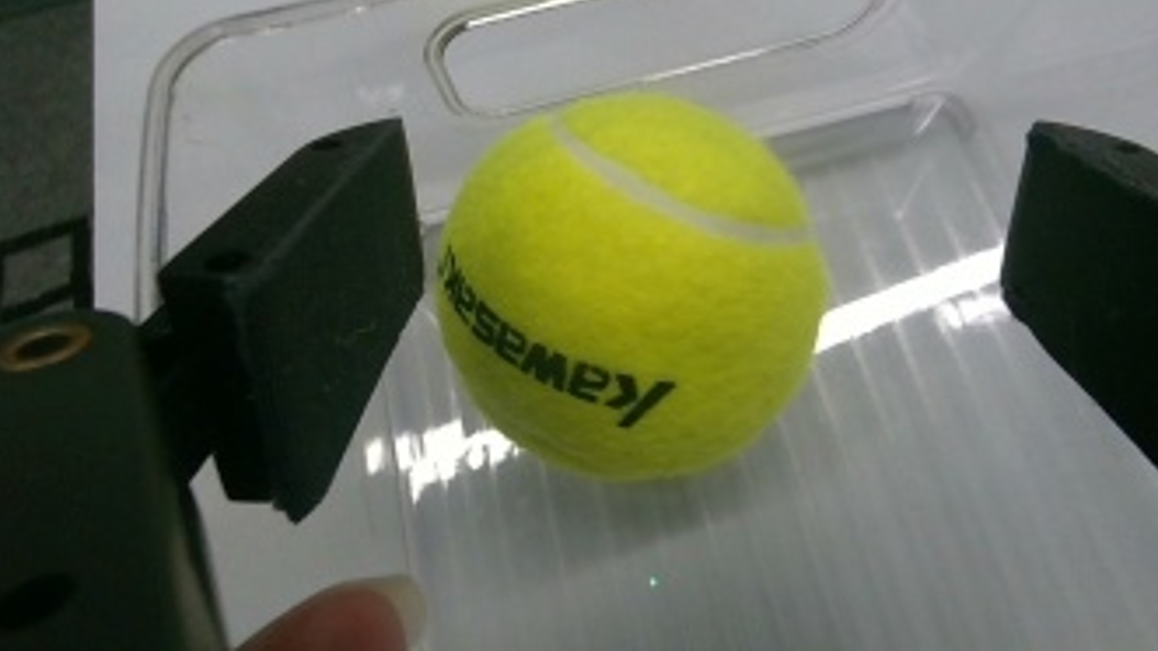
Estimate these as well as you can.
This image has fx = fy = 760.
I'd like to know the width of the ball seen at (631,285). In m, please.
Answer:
0.056 m
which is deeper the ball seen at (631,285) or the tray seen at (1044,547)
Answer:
The tray.
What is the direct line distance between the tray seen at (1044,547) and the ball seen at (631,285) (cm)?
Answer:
~10.7 cm
